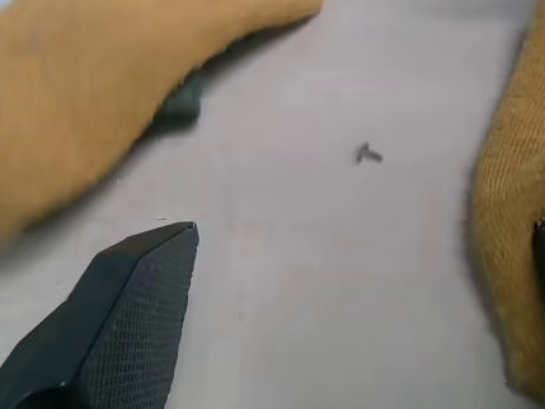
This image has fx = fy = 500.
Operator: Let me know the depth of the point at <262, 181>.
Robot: Roughly 12.4 cm.
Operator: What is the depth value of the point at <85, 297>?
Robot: Roughly 7.1 cm.
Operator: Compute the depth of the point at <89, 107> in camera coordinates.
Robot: Roughly 12.9 cm.
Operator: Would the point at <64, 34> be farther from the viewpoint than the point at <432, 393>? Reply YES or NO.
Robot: YES.
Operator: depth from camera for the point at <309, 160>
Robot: Roughly 12.6 cm.
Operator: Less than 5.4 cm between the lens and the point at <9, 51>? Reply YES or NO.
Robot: NO.
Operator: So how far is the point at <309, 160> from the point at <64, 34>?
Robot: Roughly 7.5 cm.
